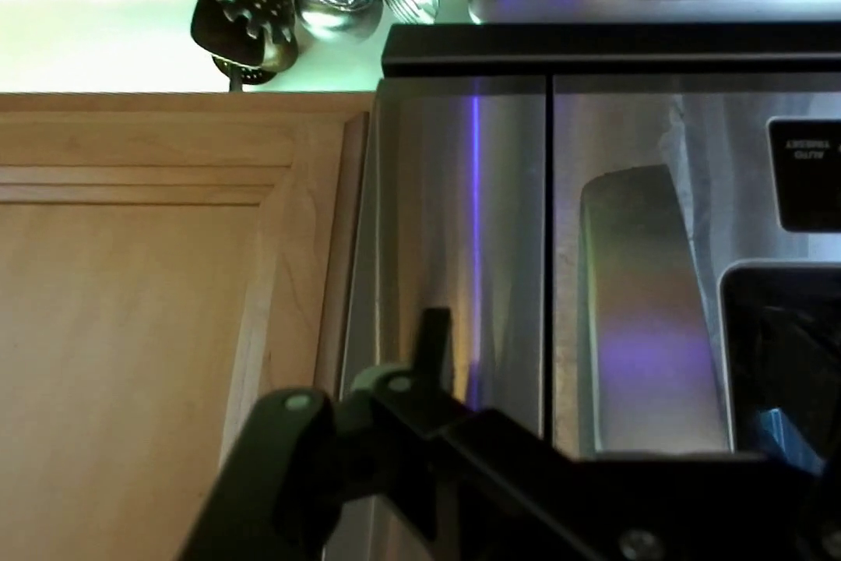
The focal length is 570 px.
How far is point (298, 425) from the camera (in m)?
0.10
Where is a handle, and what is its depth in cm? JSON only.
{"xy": [650, 312], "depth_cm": 19.8}
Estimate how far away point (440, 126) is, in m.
0.24
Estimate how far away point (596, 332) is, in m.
0.20
